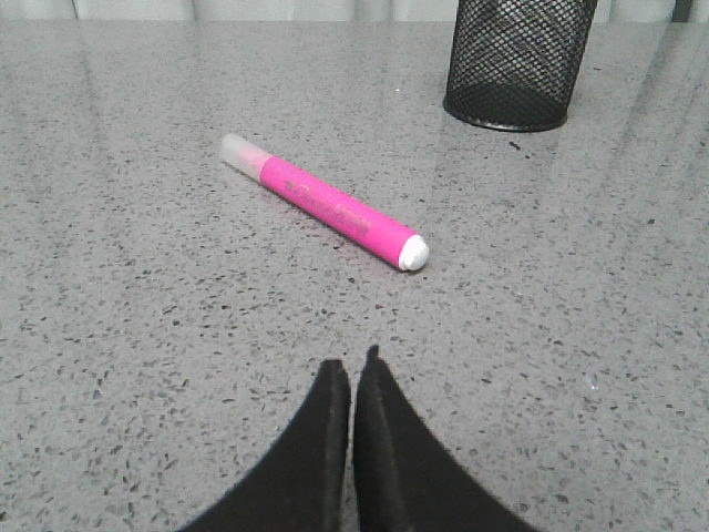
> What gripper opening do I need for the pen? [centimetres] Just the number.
1.5
